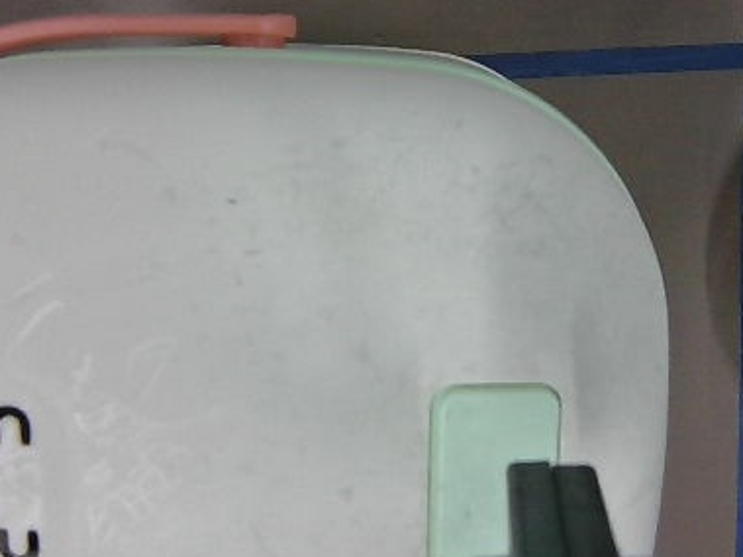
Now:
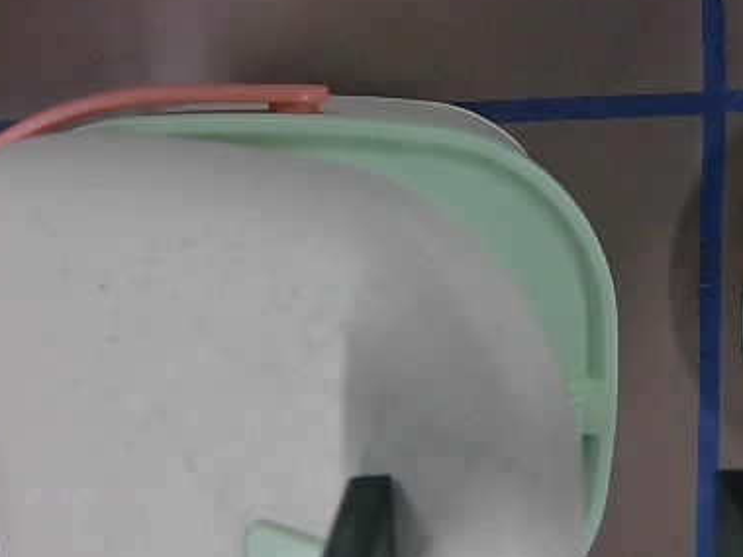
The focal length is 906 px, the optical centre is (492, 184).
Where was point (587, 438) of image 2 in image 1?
hidden
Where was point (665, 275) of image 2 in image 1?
[702, 255]
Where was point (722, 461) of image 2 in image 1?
out of view
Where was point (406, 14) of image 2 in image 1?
out of view
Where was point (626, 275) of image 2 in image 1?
[657, 255]
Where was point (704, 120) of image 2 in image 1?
out of view
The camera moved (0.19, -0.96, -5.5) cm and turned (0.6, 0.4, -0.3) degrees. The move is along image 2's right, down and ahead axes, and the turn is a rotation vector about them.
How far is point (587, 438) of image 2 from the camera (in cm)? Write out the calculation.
Match in image 1: hidden, so can't triangulate
Depth ≈ 27.8 cm
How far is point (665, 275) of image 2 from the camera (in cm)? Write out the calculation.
Match in image 1: (702, 255)
Lens distortion: small
With the camera's turn undone = (702, 255) rotated by (-0.6, -0.4, 0.3) degrees = (695, 266)
Parallax in x = 695 − 665 = 30 px
Pixels from centre = 695 − 492 = 203 px
Depth = (focal length × move right − pixels from centre × move ahead) ÷ parallax = (906 × 0.19 − 203 × (-5.5)) ÷ 30 = (172.14 − (-1116.5)) ÷ 30 = 1288.64 ÷ 30 = 43.0 cm
